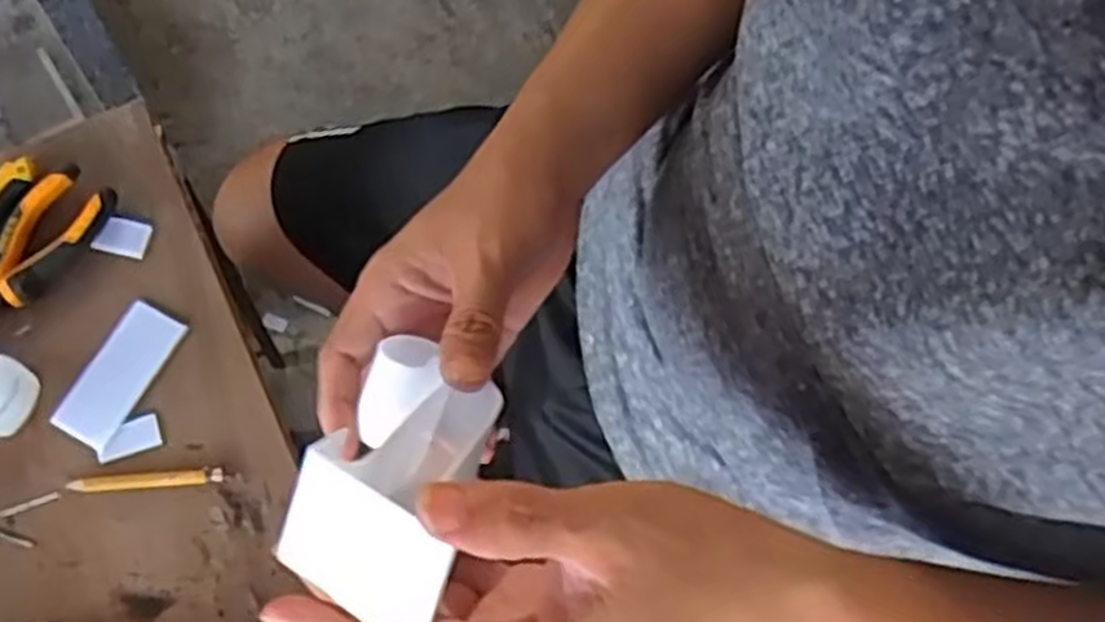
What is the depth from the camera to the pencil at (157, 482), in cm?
57.1
